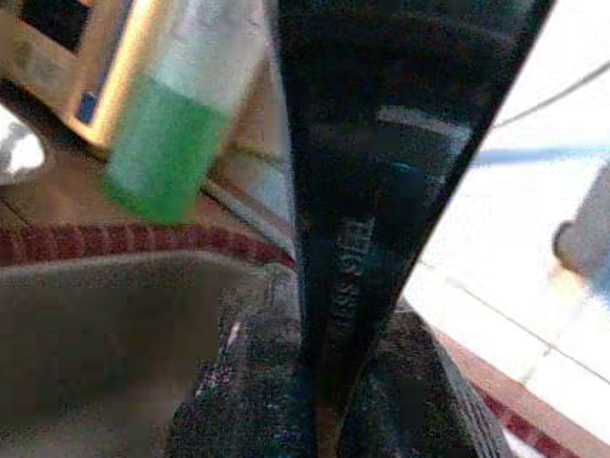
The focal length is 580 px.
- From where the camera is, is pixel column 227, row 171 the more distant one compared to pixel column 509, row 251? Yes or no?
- Yes
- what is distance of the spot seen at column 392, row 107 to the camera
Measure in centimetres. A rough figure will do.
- 5cm
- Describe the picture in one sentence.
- A gripper holds a dark, glossy, tapered object with raised lettering near a sink with a dark red rim, with a bottle of green liquid and white tiles behind it.
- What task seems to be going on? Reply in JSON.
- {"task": "holding a dark tapered tool near a sink"}
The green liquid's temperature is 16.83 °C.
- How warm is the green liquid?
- The green liquid is at 16.83 °C.
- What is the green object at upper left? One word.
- Bottle
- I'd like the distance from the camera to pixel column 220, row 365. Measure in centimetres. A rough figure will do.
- 7cm
